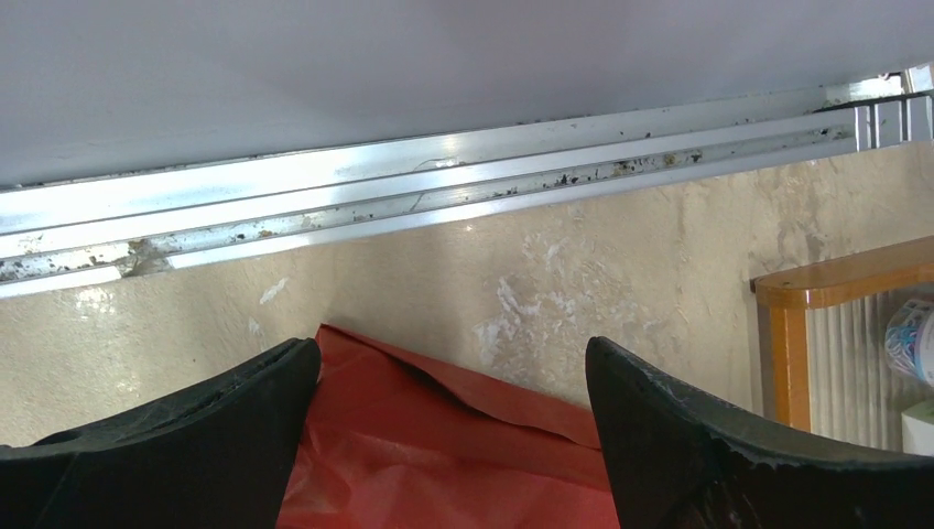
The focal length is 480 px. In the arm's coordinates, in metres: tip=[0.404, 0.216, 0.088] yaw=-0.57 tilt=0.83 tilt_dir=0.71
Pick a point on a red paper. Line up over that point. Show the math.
Red paper: pixel (438, 446)
Spot straight below the gripper: (409, 311)
Gap right in the picture ≈ 0.004 m
Gap up in the picture ≈ -0.047 m
Picture right, in the arm's axes = (cos(yaw), sin(yaw)) = (cos(-0.57), sin(-0.57)) = (0.842, -0.540)
Picture up, in the arm's axes = (-sin(yaw), cos(yaw)) = (0.540, 0.842)
Move = gap right × picture right + gap up × picture up = 0.004 × (0.842, -0.540) + (-0.047) × (0.540, 0.842) = (-0.022, -0.042) m
New position = tip + move = (0.404, 0.216) + (-0.022, -0.042) = (0.382, 0.174) m
Distance to move = √((-0.022)² + (-0.042)²) = 0.047 m
Lined up before the move (within 0.02 m)? 0.047 ≥ 0.02, so no
